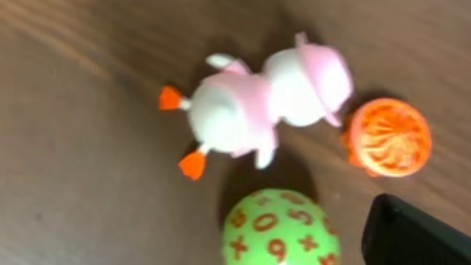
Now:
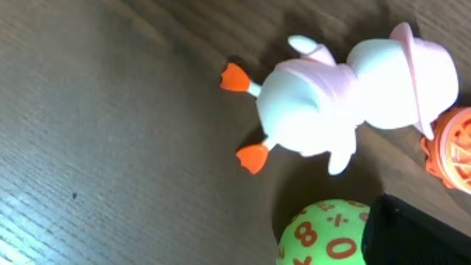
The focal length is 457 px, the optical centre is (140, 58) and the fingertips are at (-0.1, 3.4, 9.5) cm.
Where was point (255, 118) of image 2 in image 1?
[189, 129]
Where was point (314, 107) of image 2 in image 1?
[234, 110]
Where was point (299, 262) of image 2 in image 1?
[234, 243]
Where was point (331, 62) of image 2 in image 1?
[245, 72]
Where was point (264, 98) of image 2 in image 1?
[194, 111]
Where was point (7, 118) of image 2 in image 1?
out of view
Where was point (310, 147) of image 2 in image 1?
[238, 148]
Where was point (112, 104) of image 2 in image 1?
[67, 133]
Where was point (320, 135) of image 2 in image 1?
[244, 135]
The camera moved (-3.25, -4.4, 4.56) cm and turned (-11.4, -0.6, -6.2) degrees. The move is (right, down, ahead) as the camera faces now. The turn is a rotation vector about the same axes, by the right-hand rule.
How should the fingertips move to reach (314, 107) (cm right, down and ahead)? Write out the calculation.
Same point in image 1: (234, 110)
Lens distortion: small
Without the rotation = (234, 110) rotated by (11.4, 0.6, 6.2) degrees = (237, 29)
Disparity in y = 29 − 107 = -78 px
Pixels from centre = 29 − 58 = -29 px
Depth = (focal length × move down − pixels from centre × move ahead) / disparity = (457 × (-4.4) − (-29) × 4.56) / (-78) = (-2010.8 − (-132.24)) / (-78) = -1878.56 / (-78) = 24.1 cm
Right of the camera = (x − centre x) × depth / focal length = (314 − 140) × 24.1 / 457 = 9.2 cm
Down from the camera = (y − centre y) × depth / focal length = (107 − 58) × 24.1 / 457 = 2.6 cm
From the fingertips = (right, down, depth) − fingertips = (9.2, 2.6, 24.1) − (-0.1, 3.4, 9.5) = (9.3, -0.8, 14.6) cm
Would the fingertips close on that exact spot? no
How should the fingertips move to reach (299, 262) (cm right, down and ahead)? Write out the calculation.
Same point in image 1: (234, 243)
Lens distortion: small
Without the rotation = (234, 243) rotated by (11.4, 0.6, 6.2) degrees = (219, 153)
Disparity in y = 153 − 262 = -109 px
Pixels from centre = 153 − 58 = 95 px
Depth = (focal length × move down − pixels from centre × move ahead) / disparity = (457 × (-4.4) − 95 × 4.56) / (-109) = (-2010.8 − 433.2) / (-109) = -2444 / (-109) = 22.4 cm
Right of the camera = (x − centre x) × depth / focal length = (299 − 140) × 22.4 / 457 = 7.8 cm
Down from the camera = (y − centre y) × depth / focal length = (262 − 58) × 22.4 / 457 = 10.0 cm
From the fingertips = (right, down, depth) − fingertips = (7.8, 10.0, 22.4) − (-0.1, 3.4, 9.5) = (7.9, 6.6, 12.9) cm
Would the fingertips close on that exact spot? no
